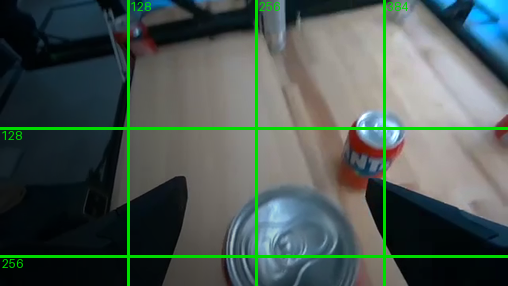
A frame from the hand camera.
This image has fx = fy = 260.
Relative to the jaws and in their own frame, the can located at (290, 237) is 0.3 centimetres to the right, 1.9 centimetres down and 0.9 centimetres back.
